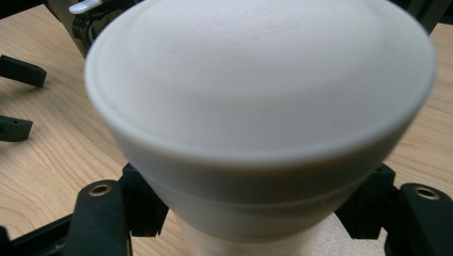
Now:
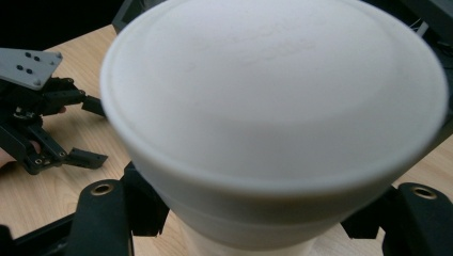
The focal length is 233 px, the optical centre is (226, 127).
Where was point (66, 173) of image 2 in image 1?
out of view
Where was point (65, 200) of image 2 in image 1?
out of view
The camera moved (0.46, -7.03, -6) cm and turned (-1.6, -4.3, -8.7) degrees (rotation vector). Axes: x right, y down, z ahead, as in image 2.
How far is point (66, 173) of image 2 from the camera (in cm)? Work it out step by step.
In image 1: out of view, so can't triangulate
Estimated depth ≈ 27.7 cm
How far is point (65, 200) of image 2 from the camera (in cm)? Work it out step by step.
In image 1: out of view, so can't triangulate
Estimated depth ≈ 25.9 cm
